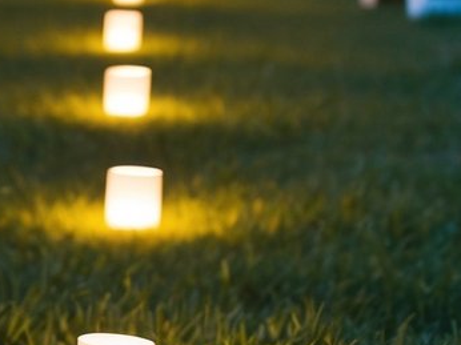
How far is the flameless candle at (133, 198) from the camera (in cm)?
268.4
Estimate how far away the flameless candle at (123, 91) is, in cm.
360.0
